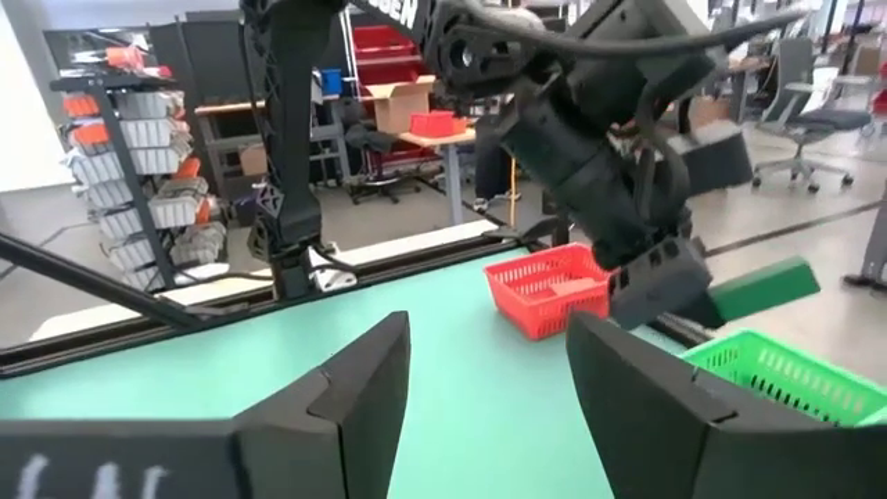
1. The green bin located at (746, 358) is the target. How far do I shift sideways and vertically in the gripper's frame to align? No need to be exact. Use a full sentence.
Aligning the claw with the green bin located at (746, 358) in the gripper's own frame takes 255 mm right and 170 mm down.
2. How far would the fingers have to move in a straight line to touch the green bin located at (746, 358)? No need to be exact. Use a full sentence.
The green bin lies roughly 391 mm from the fingertips.
